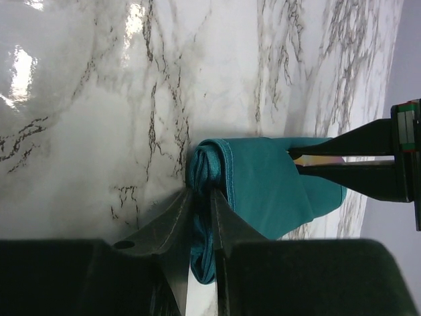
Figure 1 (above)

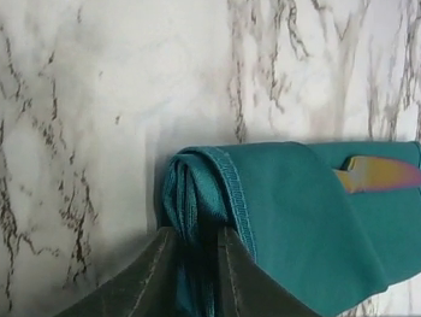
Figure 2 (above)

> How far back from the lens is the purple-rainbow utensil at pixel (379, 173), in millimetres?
260 millimeters, roughly.
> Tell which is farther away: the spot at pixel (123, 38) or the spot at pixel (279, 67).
The spot at pixel (279, 67), it's more distant.
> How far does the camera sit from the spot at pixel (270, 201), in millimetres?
Roughly 176 millimeters from the viewpoint.
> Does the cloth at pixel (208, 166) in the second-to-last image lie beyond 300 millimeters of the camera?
No.
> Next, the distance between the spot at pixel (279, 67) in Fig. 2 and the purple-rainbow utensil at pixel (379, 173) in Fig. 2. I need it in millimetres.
97 millimeters or so.
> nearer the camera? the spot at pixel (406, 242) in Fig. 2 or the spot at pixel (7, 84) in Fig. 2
The spot at pixel (7, 84) in Fig. 2 is nearer the lens.
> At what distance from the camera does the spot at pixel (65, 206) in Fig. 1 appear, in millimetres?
Approximately 103 millimeters.
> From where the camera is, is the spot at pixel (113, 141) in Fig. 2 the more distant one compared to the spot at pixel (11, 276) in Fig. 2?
Yes.
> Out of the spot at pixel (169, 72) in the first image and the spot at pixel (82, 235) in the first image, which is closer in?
The spot at pixel (82, 235) in the first image is closer.
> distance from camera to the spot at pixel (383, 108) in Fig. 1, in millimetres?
It's roughly 611 millimeters from the lens.
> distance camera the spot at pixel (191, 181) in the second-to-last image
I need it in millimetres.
Approximately 151 millimeters.
